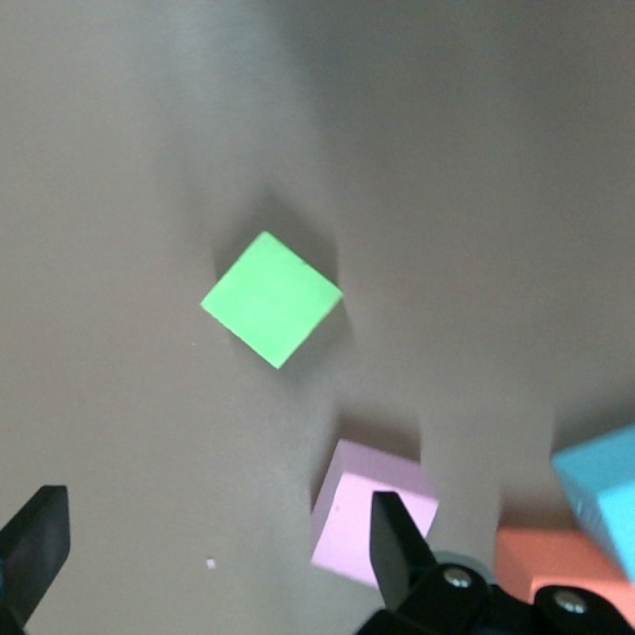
Query: In this wrist-cam shot, is the green block at [271, 298] right of the fingers? Return a boolean.
Result: True
Query: if the hand moves 20 centimetres straight ahead, does it still fall short of the pink block at [363, 470]
Return a boolean.
Result: False
Query: teleop check: sideways distance from claw to the orange block at [533, 558]? Answer in a sentence.
Result: The off-center distance of the orange block at [533, 558] from the gripper centerline is 19.2 centimetres right.
Query: How far forward must the end effector still travel before its fingertips come level with the orange block at [533, 558]? Answer in a sentence.
Result: For the fingertips to be even with the orange block at [533, 558], the arm must advance 15.9 centimetres.
